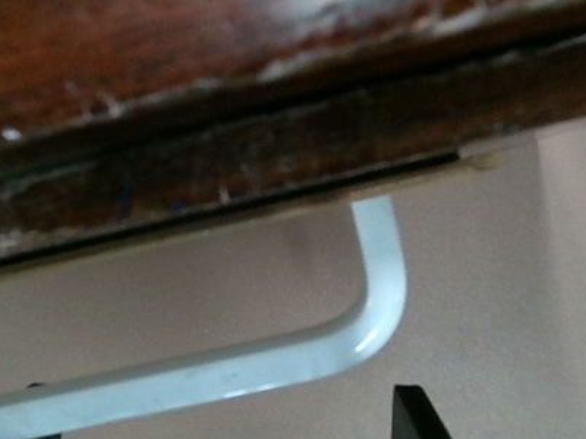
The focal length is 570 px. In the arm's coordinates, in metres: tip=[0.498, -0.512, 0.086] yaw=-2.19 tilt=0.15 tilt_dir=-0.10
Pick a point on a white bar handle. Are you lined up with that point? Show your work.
White bar handle: at (227, 372)
Where the gripper would land: (255, 344)
Offset right in the image ≈ 0.010 m (measured parallel to the ground, though from here the point appears left of the landing spot)
Offset up in the image ≈ 0.028 m (measured parallel to the ground, though from here the point appears below the landing spot)
Image right, in the arm's axes = (cos(yaw), sin(yaw)) = (cos(-2.19), sin(-2.19)) = (-0.580, -0.814)
Image up, in the arm's axes = (-sin(yaw), cos(yaw)) = (0.814, -0.580)
Move = offset right · image right + offset up · image up = 0.010 · (-0.580, -0.814) + 0.028 · (0.814, -0.580) = (0.017, -0.024) m
Target = tip + move = (0.498, -0.512) + (0.017, -0.024) = (0.515, -0.536) m
Distance to move = √(0.017² + (-0.024)²) = 0.029 m
Lined up (within 0.02 m)? 0.029 ≥ 0.02, so no
